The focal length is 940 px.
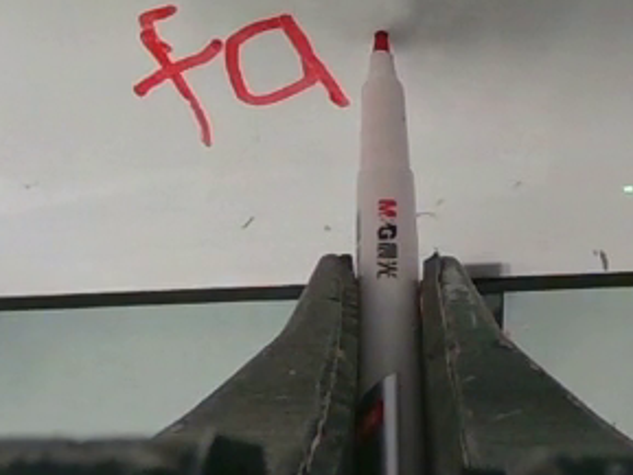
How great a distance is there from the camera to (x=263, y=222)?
0.24m

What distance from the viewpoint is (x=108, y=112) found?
8.23 inches

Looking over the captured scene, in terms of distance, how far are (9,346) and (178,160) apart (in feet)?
0.33

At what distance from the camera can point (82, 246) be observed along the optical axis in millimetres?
246

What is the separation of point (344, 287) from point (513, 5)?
82mm

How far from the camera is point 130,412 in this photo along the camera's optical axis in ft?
0.93

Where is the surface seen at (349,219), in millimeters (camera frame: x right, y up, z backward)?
(9, 5, -235)

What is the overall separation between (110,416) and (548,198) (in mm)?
143

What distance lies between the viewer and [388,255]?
0.14m

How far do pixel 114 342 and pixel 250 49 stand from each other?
120 mm

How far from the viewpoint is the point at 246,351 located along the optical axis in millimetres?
276

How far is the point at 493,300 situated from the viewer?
0.785 ft

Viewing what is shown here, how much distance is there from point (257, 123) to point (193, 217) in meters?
0.04

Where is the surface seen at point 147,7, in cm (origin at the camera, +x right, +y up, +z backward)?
(-3.3, 4.5, -18.6)

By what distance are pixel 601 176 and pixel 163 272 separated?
0.12m

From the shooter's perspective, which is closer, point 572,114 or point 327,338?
point 327,338

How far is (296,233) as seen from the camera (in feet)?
0.78

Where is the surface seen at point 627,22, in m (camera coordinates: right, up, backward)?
(0.062, 0.043, -0.180)

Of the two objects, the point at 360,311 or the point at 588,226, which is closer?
the point at 360,311

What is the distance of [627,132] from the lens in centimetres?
20.4

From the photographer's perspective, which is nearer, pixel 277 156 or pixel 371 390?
pixel 371 390

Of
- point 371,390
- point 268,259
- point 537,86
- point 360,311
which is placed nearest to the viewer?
point 371,390

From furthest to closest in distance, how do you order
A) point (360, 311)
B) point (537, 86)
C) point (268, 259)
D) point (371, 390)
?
point (268, 259), point (537, 86), point (360, 311), point (371, 390)
